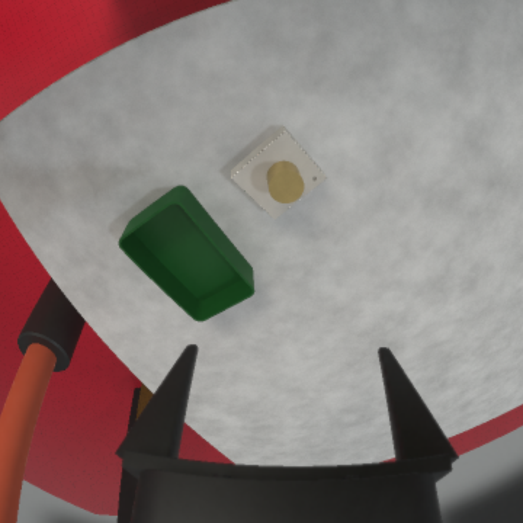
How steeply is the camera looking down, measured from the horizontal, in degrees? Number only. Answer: 54
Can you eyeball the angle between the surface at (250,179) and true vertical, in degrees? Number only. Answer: 90
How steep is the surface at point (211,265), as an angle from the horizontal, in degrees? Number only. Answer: 0
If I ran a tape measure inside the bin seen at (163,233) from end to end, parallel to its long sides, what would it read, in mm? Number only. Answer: 127
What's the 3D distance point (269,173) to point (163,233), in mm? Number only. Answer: 132
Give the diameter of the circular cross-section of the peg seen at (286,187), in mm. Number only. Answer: 30
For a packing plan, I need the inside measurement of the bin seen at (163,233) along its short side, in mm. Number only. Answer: 76
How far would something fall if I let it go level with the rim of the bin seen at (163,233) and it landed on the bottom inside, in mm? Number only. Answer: 33
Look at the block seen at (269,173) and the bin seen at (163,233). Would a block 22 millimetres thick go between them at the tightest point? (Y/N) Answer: Y
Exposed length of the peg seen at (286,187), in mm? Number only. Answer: 25
